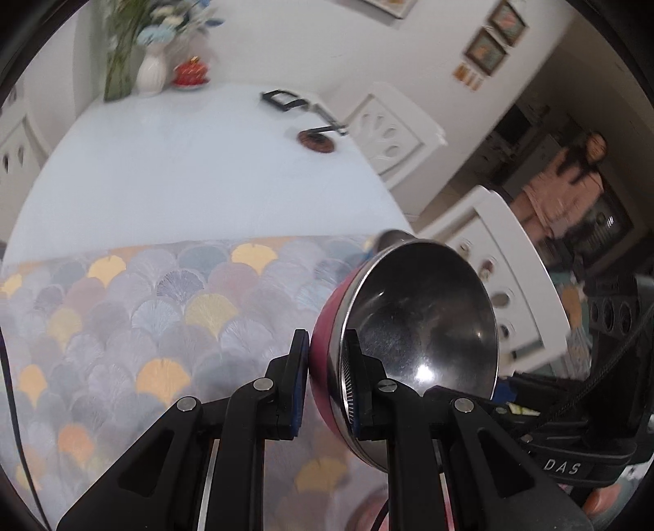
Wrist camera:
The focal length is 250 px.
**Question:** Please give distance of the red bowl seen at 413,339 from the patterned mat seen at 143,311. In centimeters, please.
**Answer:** 26.0

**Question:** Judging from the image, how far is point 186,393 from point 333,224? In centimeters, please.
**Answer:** 31.9

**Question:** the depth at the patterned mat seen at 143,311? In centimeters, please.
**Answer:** 21.7

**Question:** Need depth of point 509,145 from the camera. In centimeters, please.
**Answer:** 306.9

